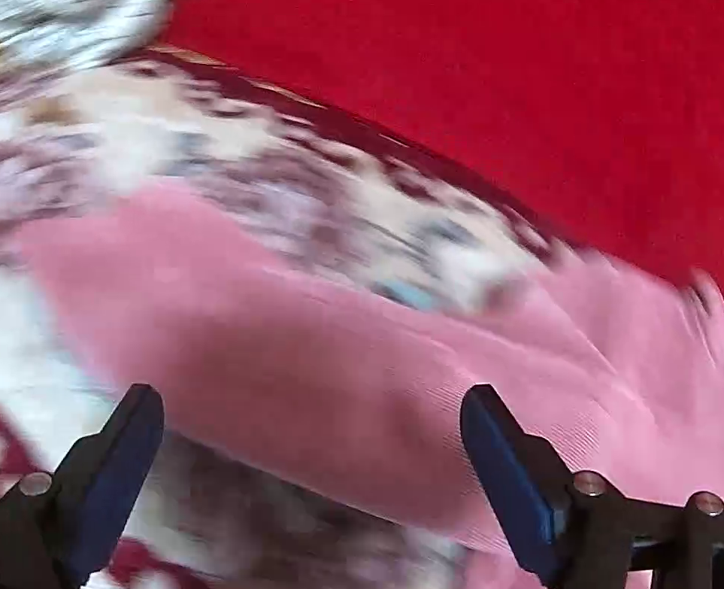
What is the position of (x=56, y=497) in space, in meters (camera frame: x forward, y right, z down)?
(0.062, -0.052, 0.037)

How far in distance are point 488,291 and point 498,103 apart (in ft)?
0.696

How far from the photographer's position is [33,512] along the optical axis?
0.184 ft

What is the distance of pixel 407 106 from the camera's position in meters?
0.411

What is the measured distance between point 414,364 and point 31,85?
405 mm

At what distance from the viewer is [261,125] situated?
360 millimetres

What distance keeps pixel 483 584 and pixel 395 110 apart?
388 mm

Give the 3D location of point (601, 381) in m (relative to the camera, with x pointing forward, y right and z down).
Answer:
(0.209, 0.122, 0.045)

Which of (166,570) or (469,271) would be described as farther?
(469,271)

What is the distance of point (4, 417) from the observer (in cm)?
16.5

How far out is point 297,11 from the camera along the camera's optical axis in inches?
16.01

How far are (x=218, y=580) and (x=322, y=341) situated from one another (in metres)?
0.120

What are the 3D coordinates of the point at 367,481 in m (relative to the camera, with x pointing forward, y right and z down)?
(0.178, 0.004, 0.077)

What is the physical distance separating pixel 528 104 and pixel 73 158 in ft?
1.313

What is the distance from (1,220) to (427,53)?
392 mm

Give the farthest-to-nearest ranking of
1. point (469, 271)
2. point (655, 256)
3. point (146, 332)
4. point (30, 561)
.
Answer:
point (655, 256) > point (469, 271) > point (146, 332) > point (30, 561)

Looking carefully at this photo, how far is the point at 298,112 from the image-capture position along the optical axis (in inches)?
15.38

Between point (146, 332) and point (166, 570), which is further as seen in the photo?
point (146, 332)

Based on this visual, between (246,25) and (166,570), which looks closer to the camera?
(166,570)

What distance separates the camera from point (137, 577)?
151mm

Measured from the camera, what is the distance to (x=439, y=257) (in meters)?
0.310

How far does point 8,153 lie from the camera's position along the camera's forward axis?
255 mm

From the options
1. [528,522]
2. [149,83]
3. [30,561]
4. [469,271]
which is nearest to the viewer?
[30,561]
